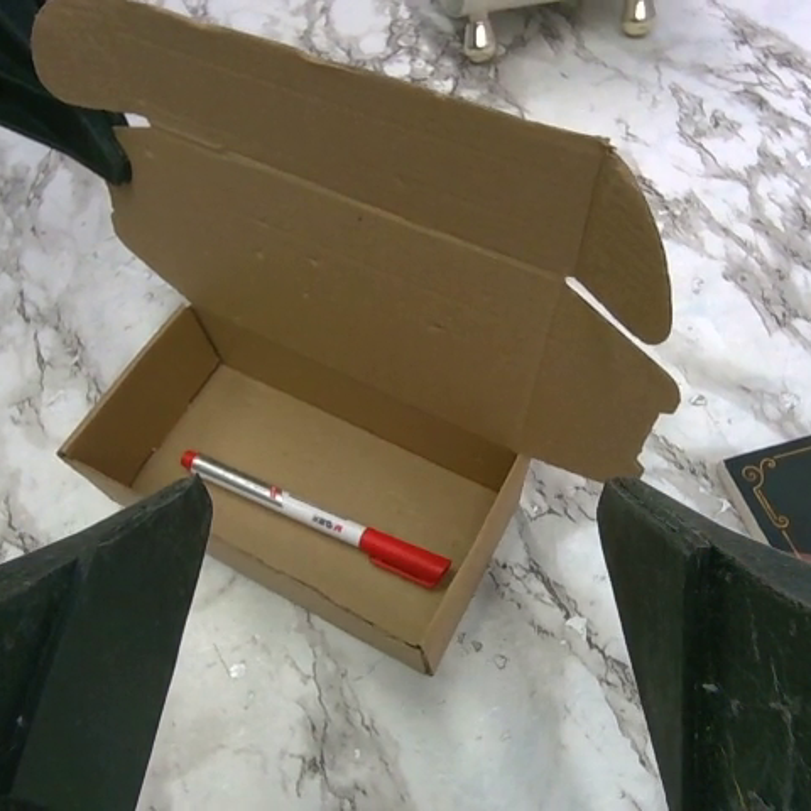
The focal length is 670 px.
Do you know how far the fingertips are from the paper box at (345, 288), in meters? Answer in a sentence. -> The paper box at (345, 288) is located 0.129 meters from the end effector's fingertips.
